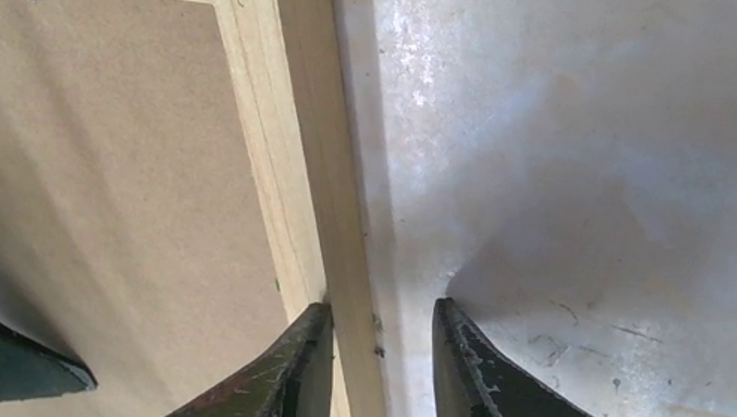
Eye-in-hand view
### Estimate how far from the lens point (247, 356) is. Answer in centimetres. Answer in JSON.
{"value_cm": 20}

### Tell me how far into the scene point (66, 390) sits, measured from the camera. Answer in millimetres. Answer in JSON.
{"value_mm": 289}

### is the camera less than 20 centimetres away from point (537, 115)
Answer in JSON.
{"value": true}

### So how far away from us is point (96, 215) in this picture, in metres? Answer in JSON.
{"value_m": 0.21}

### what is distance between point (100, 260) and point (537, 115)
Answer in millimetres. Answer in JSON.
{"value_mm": 168}

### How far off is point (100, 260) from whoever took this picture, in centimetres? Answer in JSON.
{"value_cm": 22}

